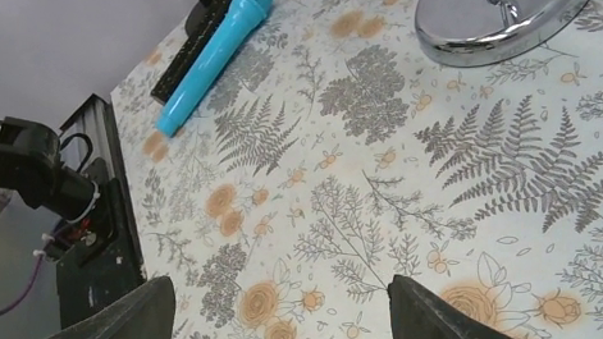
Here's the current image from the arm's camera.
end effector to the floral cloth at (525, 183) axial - 6.1 in.
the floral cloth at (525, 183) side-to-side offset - 6.3 in right.
